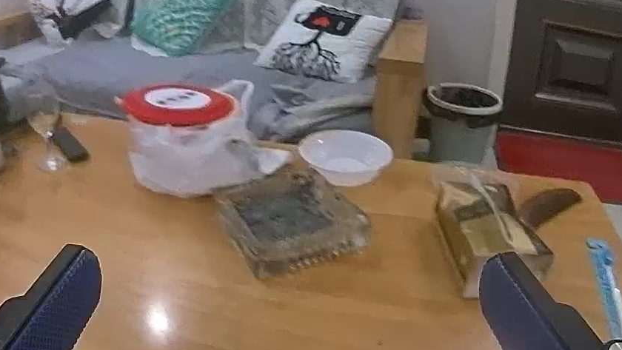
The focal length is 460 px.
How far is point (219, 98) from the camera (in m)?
0.722
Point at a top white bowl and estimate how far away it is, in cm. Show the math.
Position in the image: (347, 157)
Edges: (303, 158), (392, 158)
Apparent size = 392 - 303 = 89 px
Actual size ~ 14.2 cm
Distance = focal length * actual size / apparent size = 460 * 14.2 / 89 = 73.4 cm
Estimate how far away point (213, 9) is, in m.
1.785
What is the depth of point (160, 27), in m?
1.826
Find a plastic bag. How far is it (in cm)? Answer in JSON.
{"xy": [175, 160], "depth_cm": 59.7}
